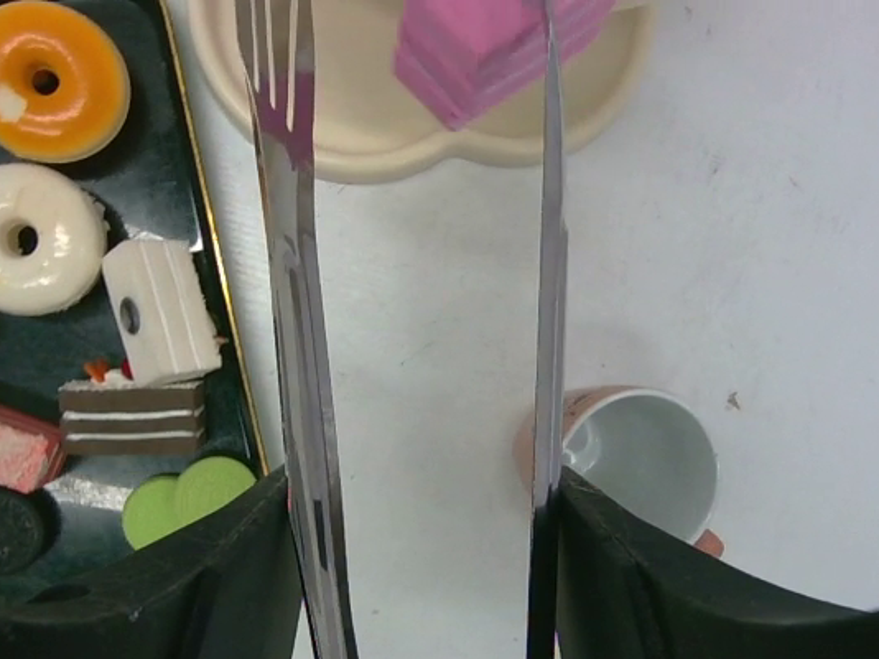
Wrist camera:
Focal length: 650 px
Give me the width of the chocolate cake slice @ 116,415, please.
approximately 3.5 cm

Longest side of the chocolate cake slice @ 116,415 — how long?
approximately 6.5 cm

